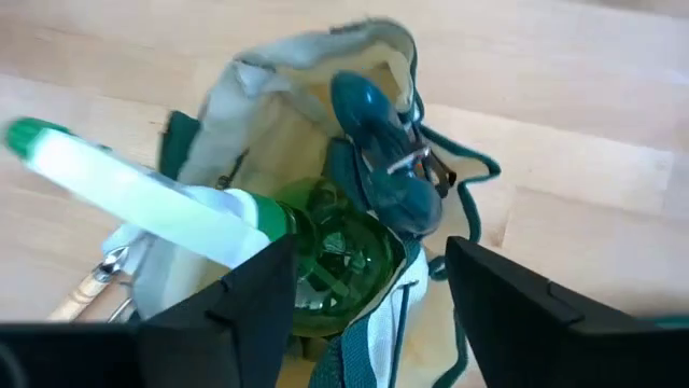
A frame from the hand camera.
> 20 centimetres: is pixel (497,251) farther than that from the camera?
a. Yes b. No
a
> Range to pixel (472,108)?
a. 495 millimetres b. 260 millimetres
b
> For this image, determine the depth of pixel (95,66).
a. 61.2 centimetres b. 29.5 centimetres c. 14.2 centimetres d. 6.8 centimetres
b
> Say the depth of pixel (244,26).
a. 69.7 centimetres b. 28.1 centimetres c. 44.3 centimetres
b
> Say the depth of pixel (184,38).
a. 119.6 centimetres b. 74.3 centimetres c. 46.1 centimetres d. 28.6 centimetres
d
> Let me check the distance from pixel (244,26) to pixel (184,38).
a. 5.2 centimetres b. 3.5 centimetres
a
